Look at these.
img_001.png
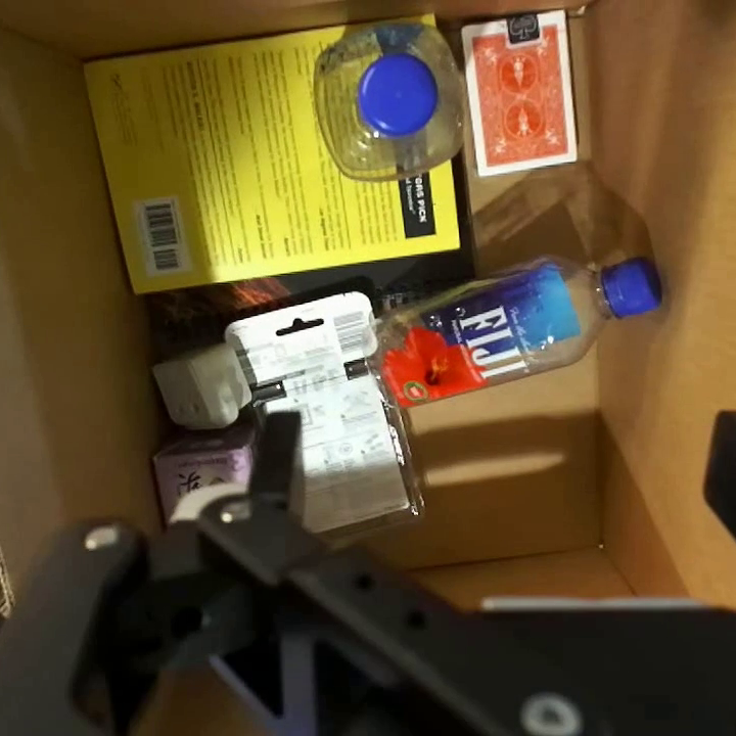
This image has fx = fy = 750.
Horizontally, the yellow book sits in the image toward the left.
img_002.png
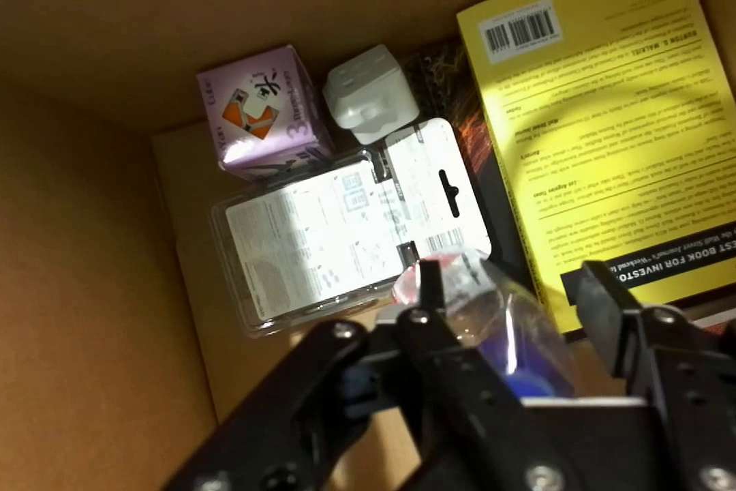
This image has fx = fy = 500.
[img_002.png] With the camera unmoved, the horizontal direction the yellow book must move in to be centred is left.
